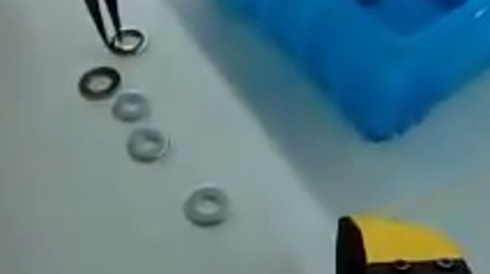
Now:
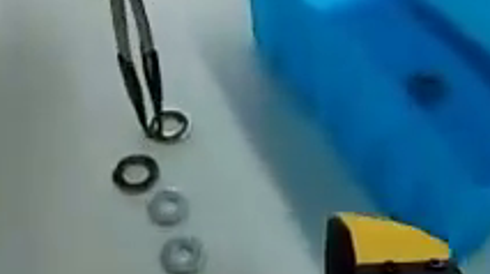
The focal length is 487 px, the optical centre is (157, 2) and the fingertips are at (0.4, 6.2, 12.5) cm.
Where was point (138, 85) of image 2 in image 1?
out of view
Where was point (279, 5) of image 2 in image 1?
out of view
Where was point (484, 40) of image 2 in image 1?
out of view
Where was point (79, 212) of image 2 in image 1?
[47, 127]
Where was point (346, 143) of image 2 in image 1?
[288, 43]
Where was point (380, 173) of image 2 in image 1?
[320, 59]
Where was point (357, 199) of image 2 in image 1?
[305, 91]
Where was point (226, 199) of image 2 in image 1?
[184, 97]
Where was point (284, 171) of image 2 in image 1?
[234, 72]
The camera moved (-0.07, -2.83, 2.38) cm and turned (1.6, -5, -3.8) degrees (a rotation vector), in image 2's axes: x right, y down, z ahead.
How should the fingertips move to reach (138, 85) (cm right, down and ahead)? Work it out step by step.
In image 1: out of view, so can't triangulate
Estimated depth ≈ 18.6 cm
Right of the camera = (x − centre x) × depth / focal length = (138 − 157) × 18.6 / 487 = -0.7 cm
Down from the camera = (y − centre y) × depth / focal length = (85 − 2) × 18.6 / 487 = 3.2 cm
From the fingertips = (right, down, depth) − fingertips = (-0.7, 3.2, 18.6) − (0.4, 6.2, 12.5) = (-1.1, -3.0, 6.1) cm
Between the fingers? no
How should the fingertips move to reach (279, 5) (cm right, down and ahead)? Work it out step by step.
In image 1: out of view, so can't triangulate
Estimated depth ≈ 20.3 cm
Right of the camera = (x − centre x) × depth / focal length = (279 − 157) × 20.3 / 487 = 5.1 cm
Down from the camera = (y − centre y) × depth / focal length = (5 − 2) × 20.3 / 487 = 0.1 cm
From the fingertips = (right, down, depth) − fingertips = (5.1, 0.1, 20.3) − (0.4, 6.2, 12.5) = (4.7, -6.1, 7.8) cm
Between the fingers? no
